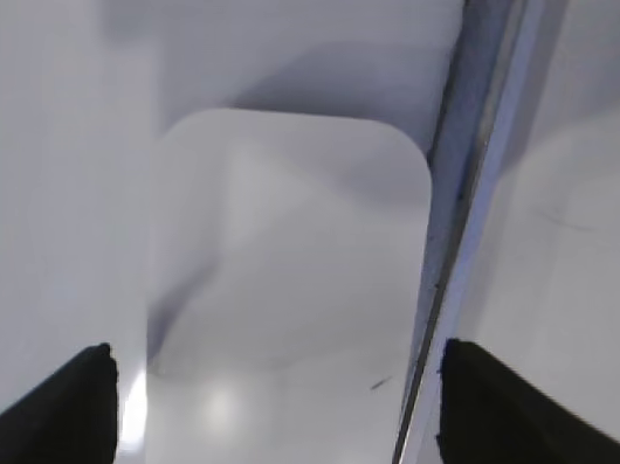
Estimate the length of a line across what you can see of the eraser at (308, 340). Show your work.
Physical span ≈ 6.4 cm
Endpoints: (147, 331), (410, 347)
Span in the image = √((410 - 147)² + (347 - 331)²) = 263 px
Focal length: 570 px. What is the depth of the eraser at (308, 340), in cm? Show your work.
Distance from the camera = focal length · physical span / span in the image = 570 · 6.4 / 263 = 13.9 cm
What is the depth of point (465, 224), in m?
0.157
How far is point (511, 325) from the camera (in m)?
0.181
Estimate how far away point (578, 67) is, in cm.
15.4
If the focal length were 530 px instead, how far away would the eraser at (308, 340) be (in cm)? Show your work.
Distance from the camera = focal length · physical span / span in the image = 530 · 6.4 / 263 = 12.9 cm
